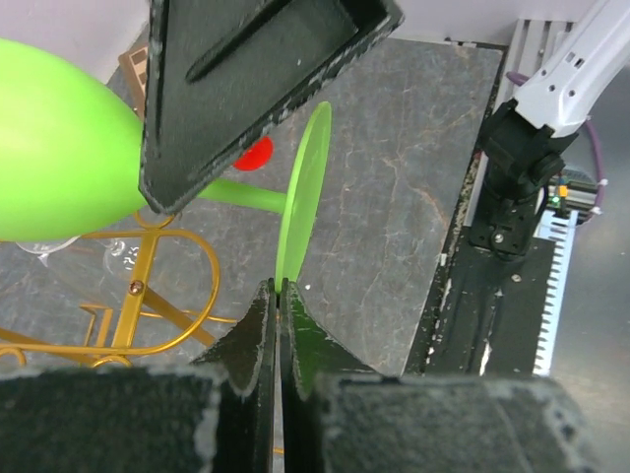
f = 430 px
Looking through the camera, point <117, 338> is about 0.236m away.
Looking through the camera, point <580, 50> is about 0.402m away.
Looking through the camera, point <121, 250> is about 0.361m away.
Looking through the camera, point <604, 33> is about 0.385m away.
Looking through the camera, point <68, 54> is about 0.765m away.
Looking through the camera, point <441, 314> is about 0.539m away.
